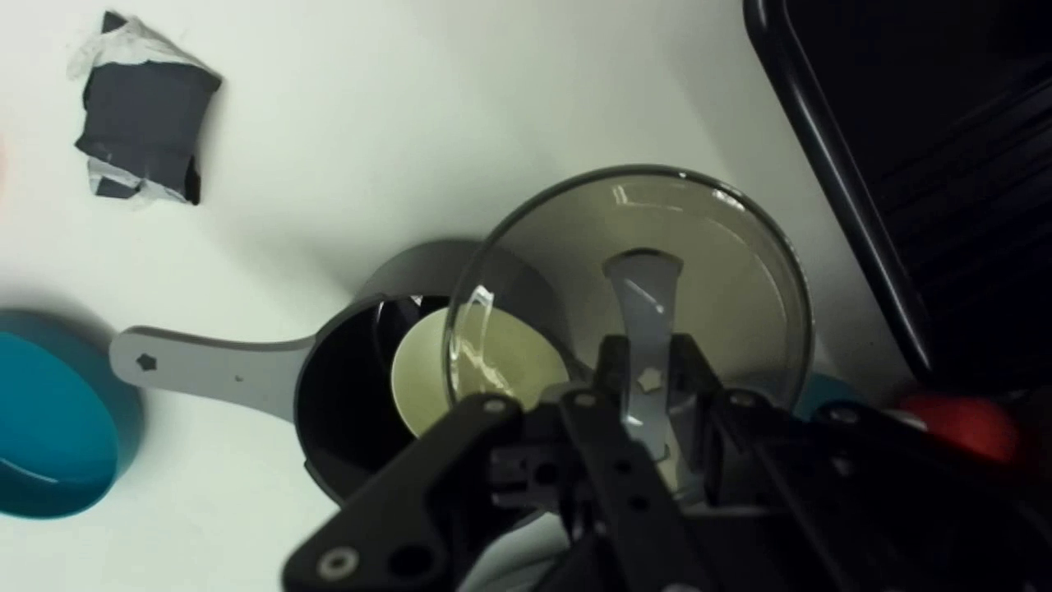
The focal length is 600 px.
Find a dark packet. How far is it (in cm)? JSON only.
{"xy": [149, 116], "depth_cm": 26.1}
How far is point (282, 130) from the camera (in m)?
0.268
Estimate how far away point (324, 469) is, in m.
0.245
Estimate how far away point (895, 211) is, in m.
0.277
